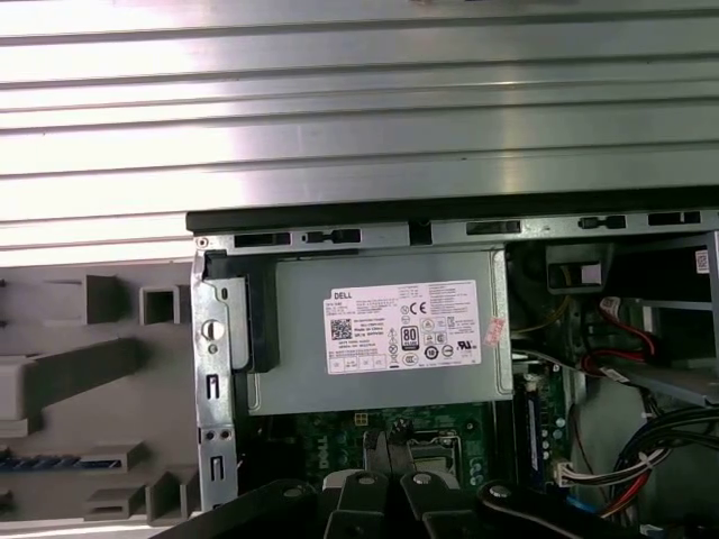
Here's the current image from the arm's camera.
Is the grey holder @ (x=66, y=372) positioned on the right or on the left of the power supply, as seen in the image? left
From the camera's view, to reach the green motherboard @ (x=337, y=432), which way must the grey holder @ (x=66, y=372) travel horizontally? right
Should the dark blue strip be moved right or left so that it lands in the horizontal middle of the photo? right
Would the gripper, opening to 50 millimeters, be wide enough for the power supply? Answer yes or no. no
The green motherboard @ (x=337, y=432) doesn't move, so does the power supply have to travel farther from the camera or closer to the camera to get to it? farther
compared to the dark blue strip, is the power supply farther from or closer to the camera? closer
Take the dark blue strip as the reference point: in the frame, is the grey holder @ (x=66, y=372) up or down from it? up
In image coordinates, must the green motherboard @ (x=337, y=432) move up or down to reach the power supply? up
